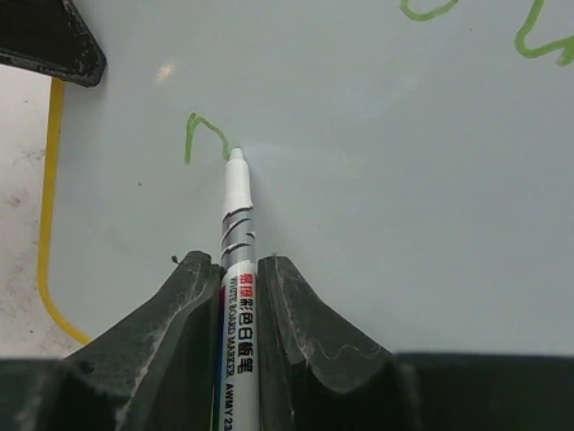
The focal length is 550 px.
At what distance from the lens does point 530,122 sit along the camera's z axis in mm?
147

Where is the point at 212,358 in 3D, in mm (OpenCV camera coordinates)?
(-15, 28, 109)

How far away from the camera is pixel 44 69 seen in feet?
0.617

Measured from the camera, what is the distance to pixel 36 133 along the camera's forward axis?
0.369 meters

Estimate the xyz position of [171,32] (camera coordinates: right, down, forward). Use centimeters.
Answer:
(-4.0, -6.4, 18.7)

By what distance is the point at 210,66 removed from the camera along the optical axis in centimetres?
18.4

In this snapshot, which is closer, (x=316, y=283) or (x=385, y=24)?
(x=385, y=24)

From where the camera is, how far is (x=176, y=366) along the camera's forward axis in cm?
7.4

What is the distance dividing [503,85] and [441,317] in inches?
2.87

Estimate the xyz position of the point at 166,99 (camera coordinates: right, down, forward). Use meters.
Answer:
(-0.044, -0.042, 0.197)

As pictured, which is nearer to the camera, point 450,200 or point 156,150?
point 450,200

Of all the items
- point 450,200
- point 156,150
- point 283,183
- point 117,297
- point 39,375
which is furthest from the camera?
point 117,297

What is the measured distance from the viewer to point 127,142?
0.212 m

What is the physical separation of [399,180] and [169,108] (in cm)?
8.7

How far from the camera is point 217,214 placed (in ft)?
0.666

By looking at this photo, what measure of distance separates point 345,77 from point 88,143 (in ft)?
0.378

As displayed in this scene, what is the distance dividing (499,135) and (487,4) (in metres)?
0.034

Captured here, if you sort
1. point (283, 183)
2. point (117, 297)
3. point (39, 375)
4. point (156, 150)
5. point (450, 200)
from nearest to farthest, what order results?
point (39, 375) < point (450, 200) < point (283, 183) < point (156, 150) < point (117, 297)

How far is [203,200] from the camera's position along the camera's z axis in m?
0.204

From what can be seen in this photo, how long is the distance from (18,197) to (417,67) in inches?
11.01

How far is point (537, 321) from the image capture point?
16.4 cm

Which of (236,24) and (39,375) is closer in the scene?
(39,375)

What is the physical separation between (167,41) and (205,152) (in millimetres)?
41
